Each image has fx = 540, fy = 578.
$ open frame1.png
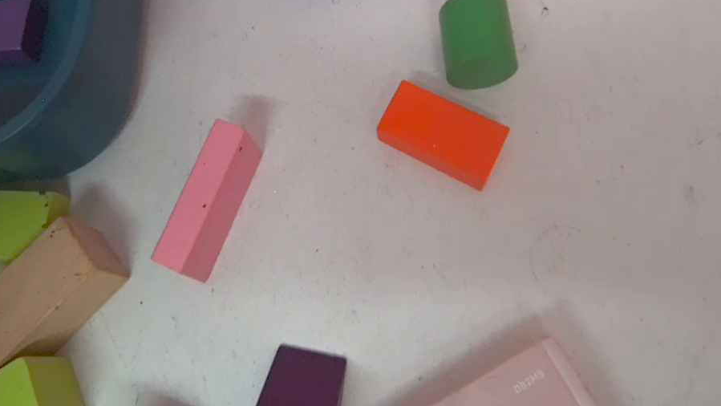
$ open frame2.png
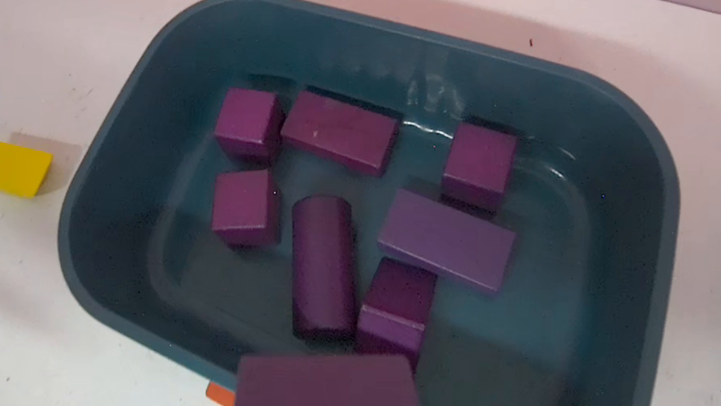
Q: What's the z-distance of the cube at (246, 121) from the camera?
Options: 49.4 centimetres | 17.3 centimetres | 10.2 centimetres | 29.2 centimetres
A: 29.2 centimetres
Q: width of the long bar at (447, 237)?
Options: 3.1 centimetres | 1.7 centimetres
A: 3.1 centimetres
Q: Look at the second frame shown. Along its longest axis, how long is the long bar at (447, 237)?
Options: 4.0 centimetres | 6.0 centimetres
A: 6.0 centimetres
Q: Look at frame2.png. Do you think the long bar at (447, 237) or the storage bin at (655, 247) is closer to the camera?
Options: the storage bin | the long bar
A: the storage bin
